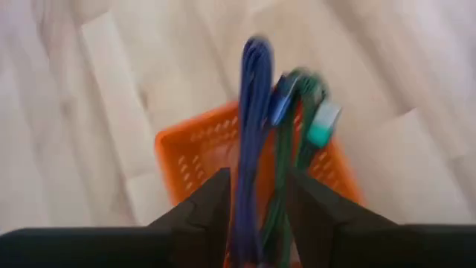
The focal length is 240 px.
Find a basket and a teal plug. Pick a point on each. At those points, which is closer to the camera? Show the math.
Basket: at (194, 155), depth ≈ 19.7 cm
Teal plug: at (324, 123), depth ≈ 13.8 cm
Depths: 13.8 < 19.7
Answer: teal plug
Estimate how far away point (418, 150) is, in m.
0.21
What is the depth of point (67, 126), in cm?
26.8
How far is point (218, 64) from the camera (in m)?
0.25
